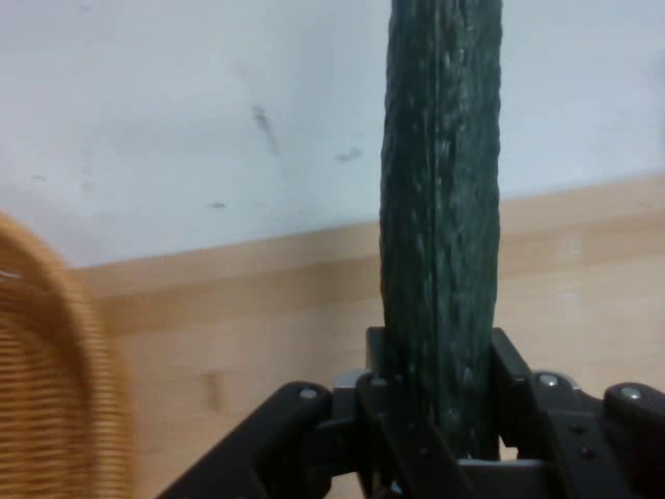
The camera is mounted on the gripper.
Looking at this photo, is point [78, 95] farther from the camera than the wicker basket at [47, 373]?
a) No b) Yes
b
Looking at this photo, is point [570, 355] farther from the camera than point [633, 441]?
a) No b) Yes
b
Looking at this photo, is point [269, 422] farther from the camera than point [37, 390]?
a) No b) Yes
a
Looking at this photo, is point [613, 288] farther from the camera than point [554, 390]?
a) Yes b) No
a
